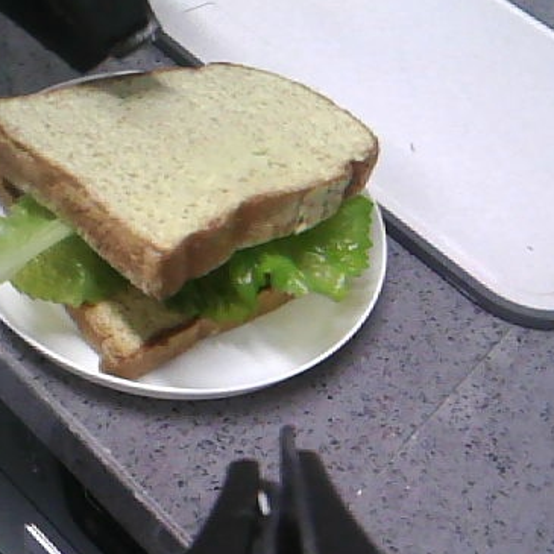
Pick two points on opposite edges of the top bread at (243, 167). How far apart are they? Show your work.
Real span ≈ 13.7 cm
Opposite edges: (44, 204), (377, 143)
Apparent span = √((377 - 44)² + (204 - 143)²) = 339 px
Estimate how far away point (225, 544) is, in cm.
8.6
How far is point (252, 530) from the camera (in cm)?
9.0
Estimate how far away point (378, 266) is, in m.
0.328
